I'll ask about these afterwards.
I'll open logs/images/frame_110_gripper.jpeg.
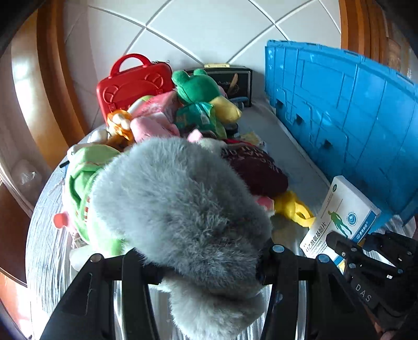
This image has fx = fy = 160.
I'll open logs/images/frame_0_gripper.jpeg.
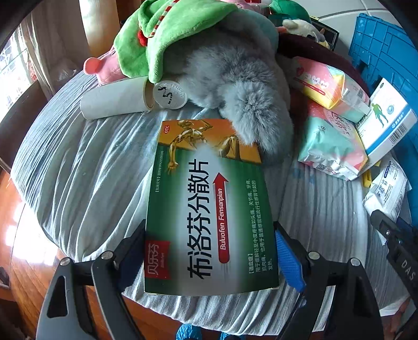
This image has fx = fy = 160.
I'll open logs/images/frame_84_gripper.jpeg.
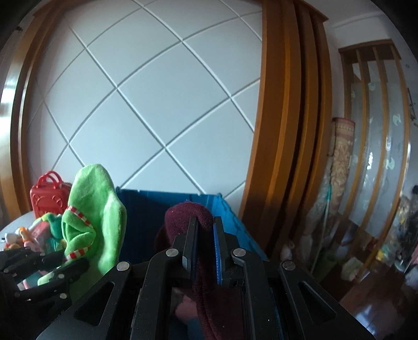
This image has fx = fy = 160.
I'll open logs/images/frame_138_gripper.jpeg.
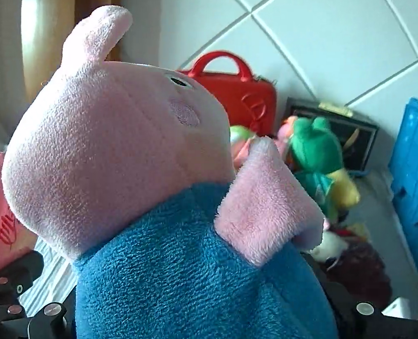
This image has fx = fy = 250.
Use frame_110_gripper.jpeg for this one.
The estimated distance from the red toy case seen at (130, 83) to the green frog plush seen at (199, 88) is 278mm.
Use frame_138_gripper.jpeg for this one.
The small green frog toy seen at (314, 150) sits 416mm from the camera.
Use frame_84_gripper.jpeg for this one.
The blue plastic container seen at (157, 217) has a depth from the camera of 546mm.
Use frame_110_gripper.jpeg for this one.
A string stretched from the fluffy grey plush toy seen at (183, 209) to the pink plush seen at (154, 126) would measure 239mm.
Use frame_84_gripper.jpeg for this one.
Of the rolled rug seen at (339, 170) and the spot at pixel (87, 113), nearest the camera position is the spot at pixel (87, 113).
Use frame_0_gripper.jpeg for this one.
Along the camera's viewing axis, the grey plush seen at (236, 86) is 121mm out.
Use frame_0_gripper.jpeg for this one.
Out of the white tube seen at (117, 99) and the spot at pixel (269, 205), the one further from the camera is the white tube seen at (117, 99).
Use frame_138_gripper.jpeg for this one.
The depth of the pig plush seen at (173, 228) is 72mm.
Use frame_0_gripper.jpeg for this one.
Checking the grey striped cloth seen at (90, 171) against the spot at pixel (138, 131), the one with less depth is the grey striped cloth seen at (90, 171).
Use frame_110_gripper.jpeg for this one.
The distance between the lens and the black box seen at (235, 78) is 532mm.
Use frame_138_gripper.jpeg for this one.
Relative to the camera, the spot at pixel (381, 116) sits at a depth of 699mm.
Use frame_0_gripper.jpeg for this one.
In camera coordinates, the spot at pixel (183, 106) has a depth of 186mm.
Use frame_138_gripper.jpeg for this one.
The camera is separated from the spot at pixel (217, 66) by 775mm.
